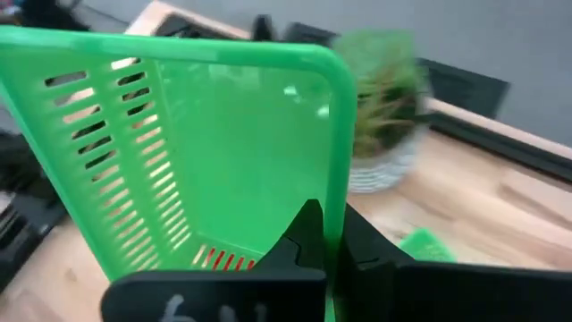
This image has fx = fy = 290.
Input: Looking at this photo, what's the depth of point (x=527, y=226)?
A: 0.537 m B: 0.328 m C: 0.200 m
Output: B
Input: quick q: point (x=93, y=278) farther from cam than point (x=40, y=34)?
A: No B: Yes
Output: B
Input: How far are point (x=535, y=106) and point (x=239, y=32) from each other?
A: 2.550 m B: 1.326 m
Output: B
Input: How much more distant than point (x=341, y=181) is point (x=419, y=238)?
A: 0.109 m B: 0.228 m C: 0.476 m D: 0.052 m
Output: B
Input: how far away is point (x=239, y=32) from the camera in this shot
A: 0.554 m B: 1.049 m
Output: A
